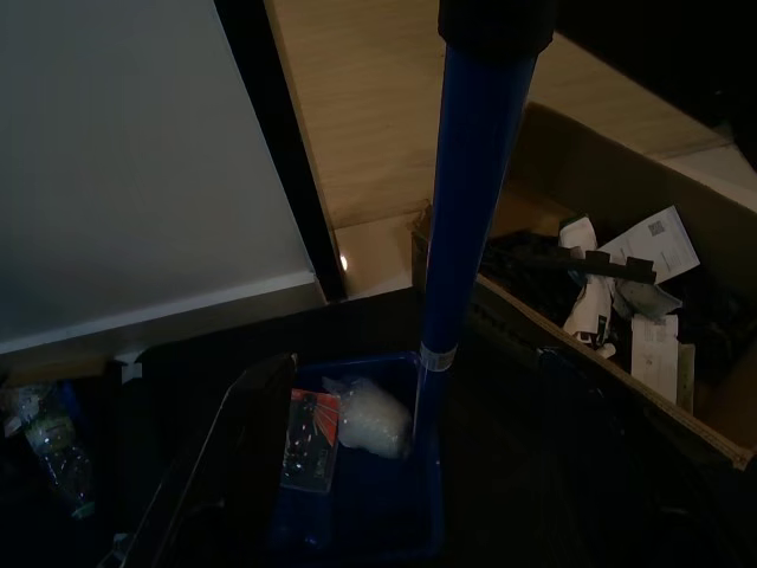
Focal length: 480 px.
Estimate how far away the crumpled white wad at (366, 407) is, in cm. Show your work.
True span ≈ 8.7 cm
Endpoints: (366, 379), (366, 451)
Apparent span = 451 - 379 = 72 px
Depth = focal length × true span / apparent span = 480 × 8.7 / 72 = 58.0 cm
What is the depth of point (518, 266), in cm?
66.4
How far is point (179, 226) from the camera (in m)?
0.518
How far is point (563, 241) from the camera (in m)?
0.676
